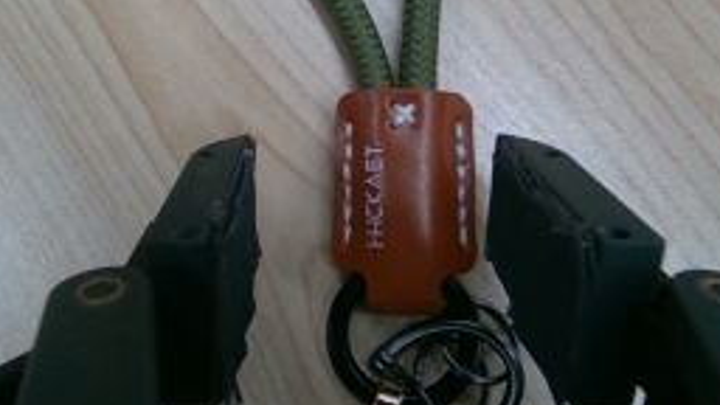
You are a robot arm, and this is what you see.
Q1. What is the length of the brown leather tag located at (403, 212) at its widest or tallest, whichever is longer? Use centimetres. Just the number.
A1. 4

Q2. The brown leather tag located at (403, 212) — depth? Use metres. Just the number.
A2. 0.11

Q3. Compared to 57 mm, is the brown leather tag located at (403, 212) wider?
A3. no

